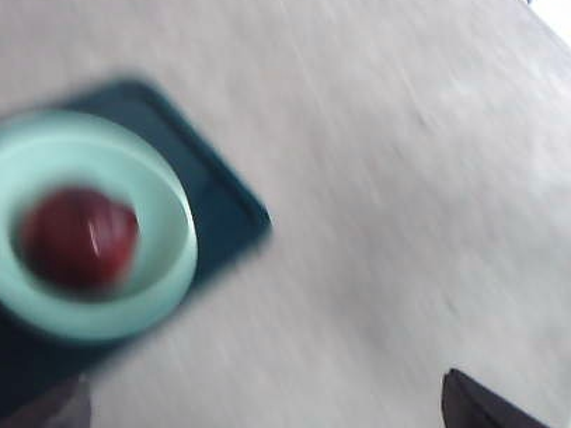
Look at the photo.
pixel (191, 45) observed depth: 54 cm
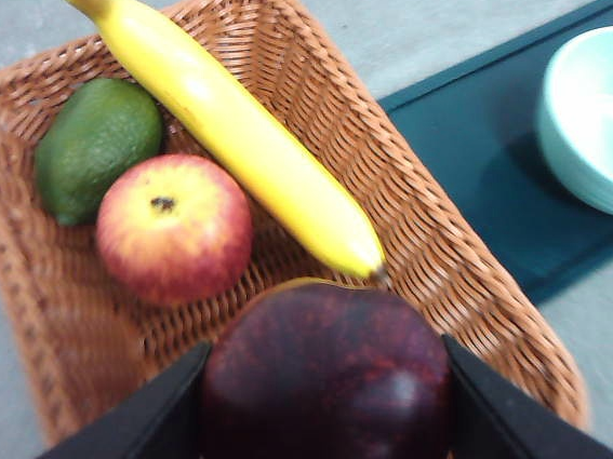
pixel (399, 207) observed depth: 25 cm
